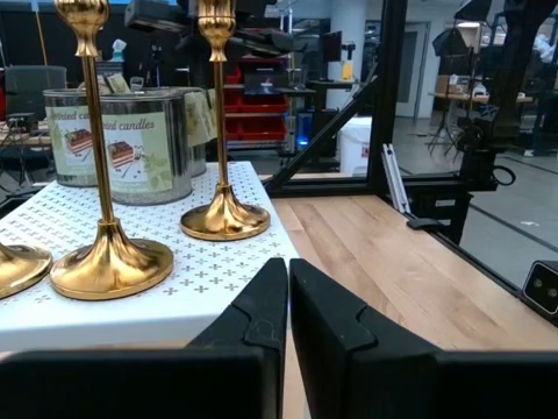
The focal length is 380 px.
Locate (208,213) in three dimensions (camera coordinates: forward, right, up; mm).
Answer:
(270, -51, -3)

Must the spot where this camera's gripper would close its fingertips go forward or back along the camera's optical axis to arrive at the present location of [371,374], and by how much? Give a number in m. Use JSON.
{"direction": "back", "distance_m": 0.059}

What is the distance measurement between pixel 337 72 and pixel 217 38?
363.5 centimetres

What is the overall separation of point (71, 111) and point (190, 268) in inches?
8.74

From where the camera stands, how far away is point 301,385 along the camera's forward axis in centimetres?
32.0

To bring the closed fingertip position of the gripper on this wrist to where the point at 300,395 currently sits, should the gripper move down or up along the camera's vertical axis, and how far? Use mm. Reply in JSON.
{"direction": "down", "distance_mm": 134}

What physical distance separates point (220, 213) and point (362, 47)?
4.512m

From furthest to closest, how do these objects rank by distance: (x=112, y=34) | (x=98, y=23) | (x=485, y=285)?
(x=112, y=34) → (x=485, y=285) → (x=98, y=23)

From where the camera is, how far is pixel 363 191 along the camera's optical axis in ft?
2.659

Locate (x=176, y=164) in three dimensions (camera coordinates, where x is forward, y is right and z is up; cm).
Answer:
(33.3, -9.3, 4.0)

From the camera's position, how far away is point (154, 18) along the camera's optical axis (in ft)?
1.173

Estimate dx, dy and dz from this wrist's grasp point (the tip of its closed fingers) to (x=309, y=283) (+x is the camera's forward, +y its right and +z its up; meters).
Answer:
(-0.023, 0.004, 0.003)

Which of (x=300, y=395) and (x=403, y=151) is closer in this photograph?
(x=300, y=395)

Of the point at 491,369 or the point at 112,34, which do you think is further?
the point at 112,34

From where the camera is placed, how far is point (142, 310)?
0.177 metres

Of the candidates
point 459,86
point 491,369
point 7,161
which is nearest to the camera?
point 491,369

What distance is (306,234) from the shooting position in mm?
610

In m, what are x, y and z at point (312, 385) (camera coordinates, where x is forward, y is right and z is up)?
(0.080, 0.007, -0.038)

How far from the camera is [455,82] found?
190.63 inches

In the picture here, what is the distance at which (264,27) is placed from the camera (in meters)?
0.425

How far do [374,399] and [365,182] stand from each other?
0.799 metres

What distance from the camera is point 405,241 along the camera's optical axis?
59.7 centimetres

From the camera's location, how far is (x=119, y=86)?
35.6 centimetres

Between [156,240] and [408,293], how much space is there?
1.055ft

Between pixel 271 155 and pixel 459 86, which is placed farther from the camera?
pixel 459 86

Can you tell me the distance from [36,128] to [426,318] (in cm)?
224.7

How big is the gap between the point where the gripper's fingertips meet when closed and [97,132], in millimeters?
136
